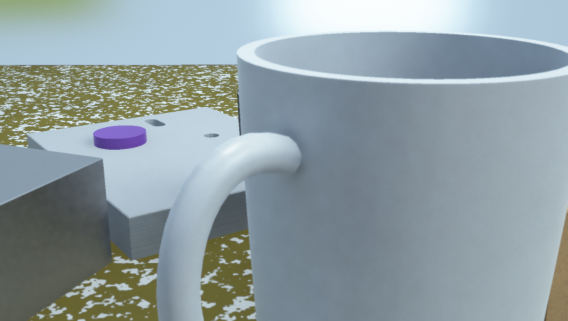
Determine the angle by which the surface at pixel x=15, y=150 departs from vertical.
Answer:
90°.
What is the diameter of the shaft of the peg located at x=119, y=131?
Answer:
3.1 cm.
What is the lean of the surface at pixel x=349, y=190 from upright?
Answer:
2°.
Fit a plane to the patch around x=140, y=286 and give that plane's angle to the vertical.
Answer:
90°.
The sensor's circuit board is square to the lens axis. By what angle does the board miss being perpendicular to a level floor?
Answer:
18°.
